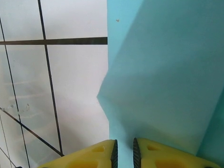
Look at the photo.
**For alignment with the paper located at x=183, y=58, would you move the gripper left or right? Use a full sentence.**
To bring the tool in line with the paper located at x=183, y=58, nudge it right.

